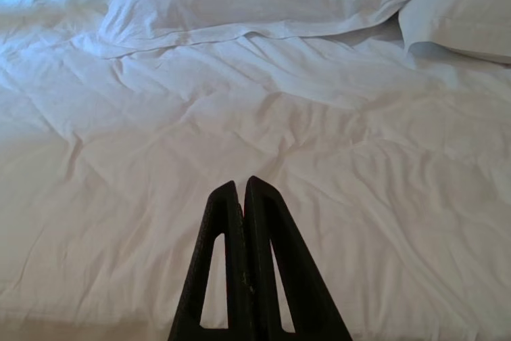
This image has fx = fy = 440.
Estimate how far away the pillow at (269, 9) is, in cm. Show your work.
Actual size ≈ 60.7 cm
Edges: (109, 9), (397, 9)
Apparent size = 397 − 109 = 288 px
Depth = focal length × actual size ÷ apparent size = 440 × 60.7 ÷ 288 = 92.7 cm
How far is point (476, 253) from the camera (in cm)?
49.8
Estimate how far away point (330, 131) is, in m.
0.680
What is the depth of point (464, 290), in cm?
47.1
